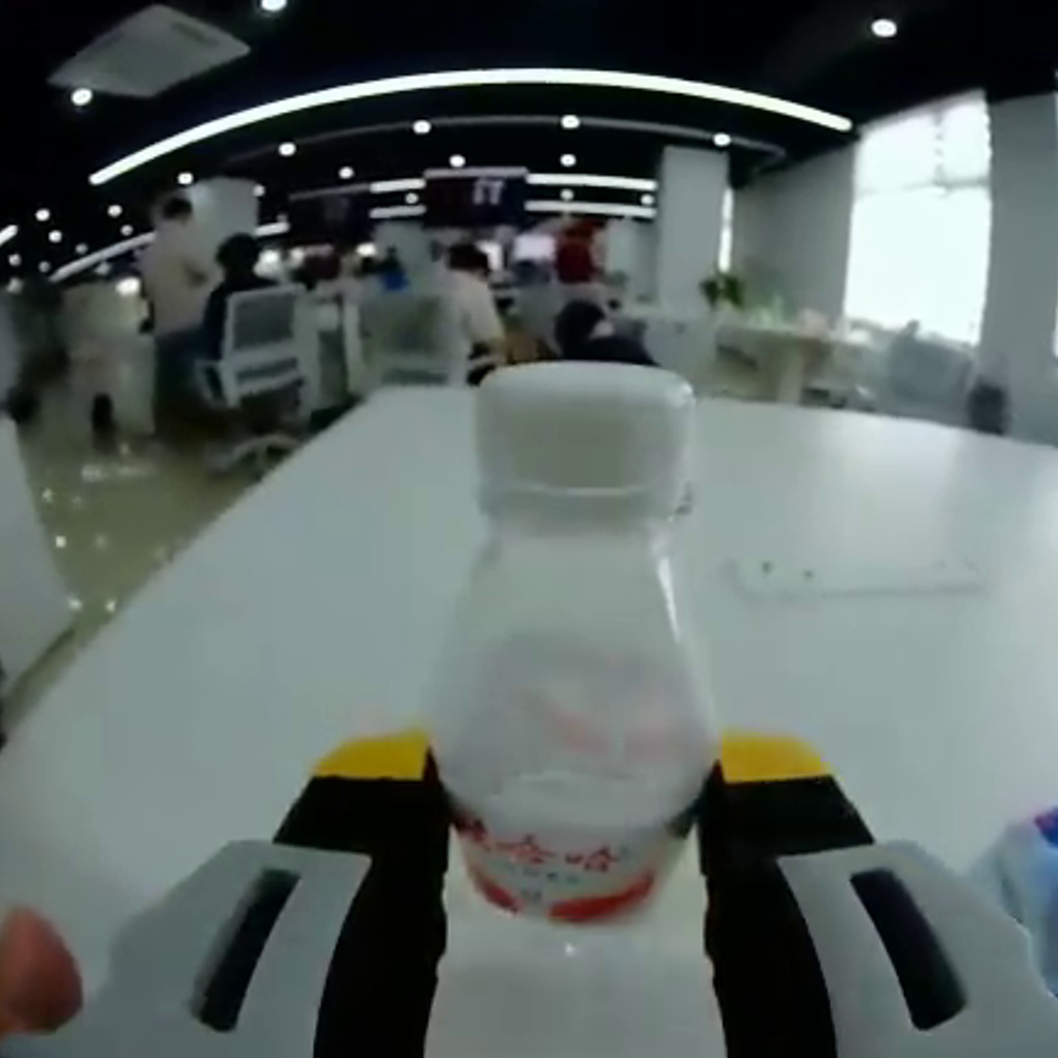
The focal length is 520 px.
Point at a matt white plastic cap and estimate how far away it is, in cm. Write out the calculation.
Pixel: (576, 439)
Opposite edges: (475, 433), (690, 445)
Apparent span = sqrt((690 - 475)^2 + (445 - 433)^2) = 215 px
Physical span ≈ 3.0 cm
Distance from the camera = focal length * physical span / apparent span = 520 * 3.0 / 215 = 7.3 cm
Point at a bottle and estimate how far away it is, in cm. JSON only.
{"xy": [571, 704], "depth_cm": 7.5}
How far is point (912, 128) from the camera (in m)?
2.441
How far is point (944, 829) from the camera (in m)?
0.160
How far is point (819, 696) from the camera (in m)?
0.251
